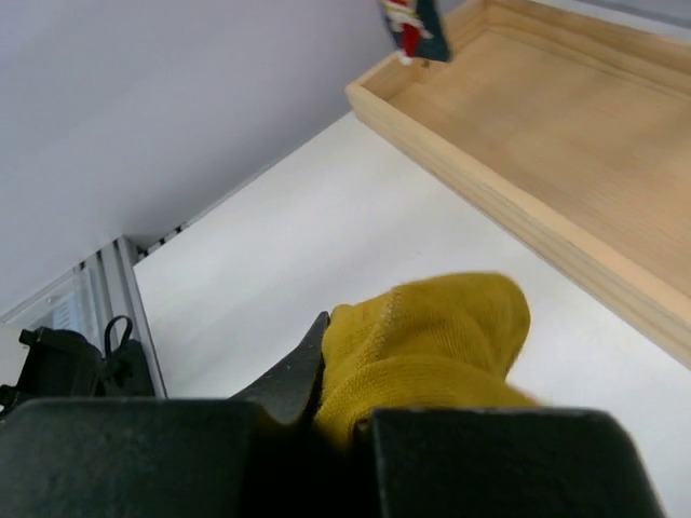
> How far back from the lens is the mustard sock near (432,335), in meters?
Close to 0.094 meters.
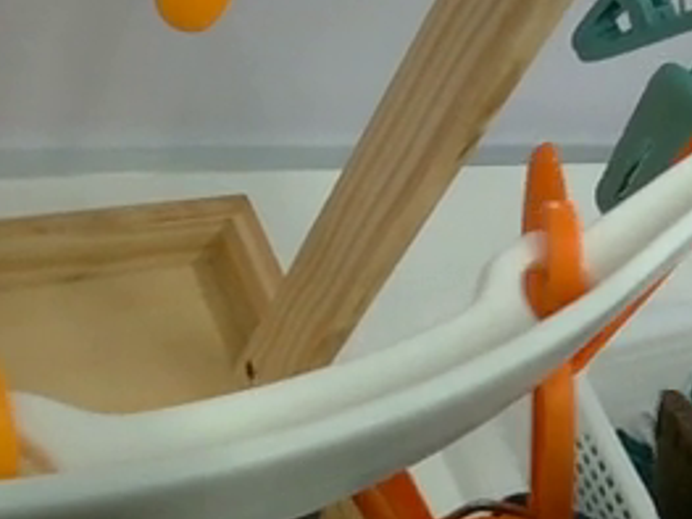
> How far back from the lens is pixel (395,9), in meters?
Close to 0.698 meters.
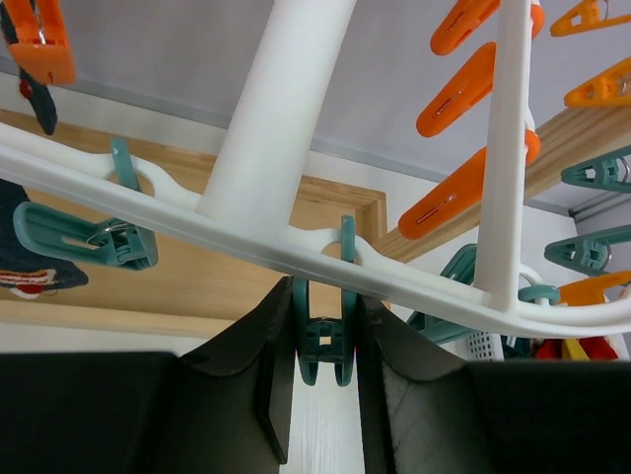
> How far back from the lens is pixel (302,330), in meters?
Close to 0.127 meters.
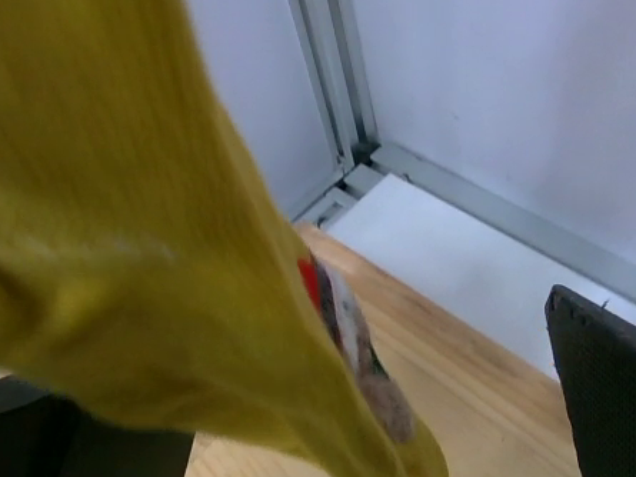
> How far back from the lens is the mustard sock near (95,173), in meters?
Close to 0.063 meters.
